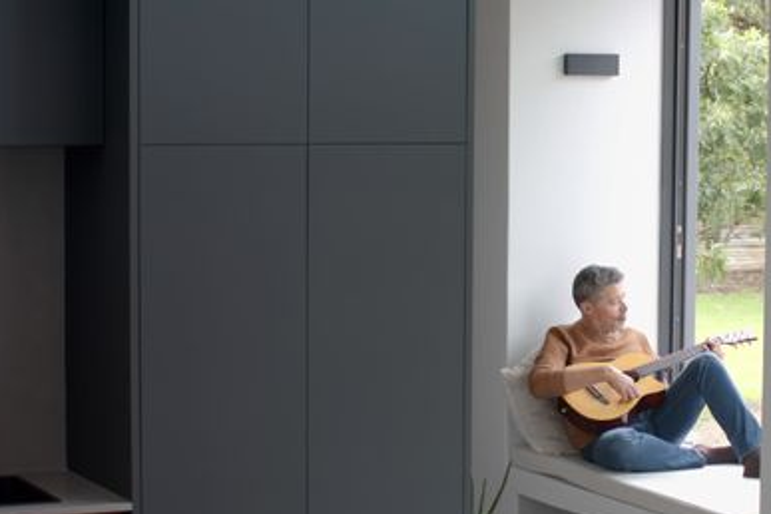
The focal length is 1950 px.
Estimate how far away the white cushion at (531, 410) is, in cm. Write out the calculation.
Edges: (514, 363), (554, 456)
Physical size ≈ 34.1 cm
Apparent size = √((554 - 514)² + (456 - 363)²) = 101 px
Distance = focal length × physical size / apparent size = 1950 × 34.1 / 101 = 658.4 cm
